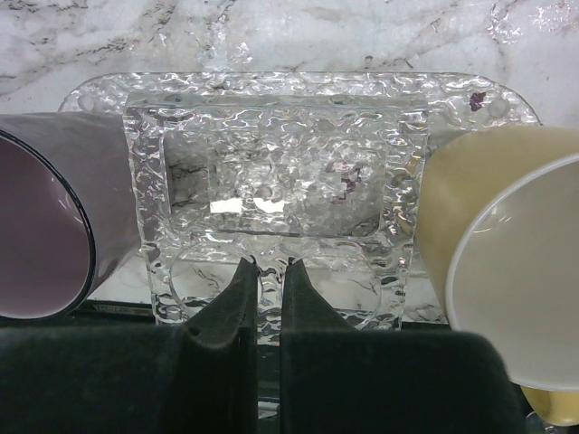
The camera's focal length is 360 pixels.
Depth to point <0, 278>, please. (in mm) 168 millimetres.
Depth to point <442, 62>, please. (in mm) 180 millimetres.
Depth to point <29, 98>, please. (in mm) 214 millimetres.
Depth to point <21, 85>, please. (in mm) 212 millimetres.
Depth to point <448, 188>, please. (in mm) 123 millimetres.
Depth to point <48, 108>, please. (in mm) 215 millimetres.
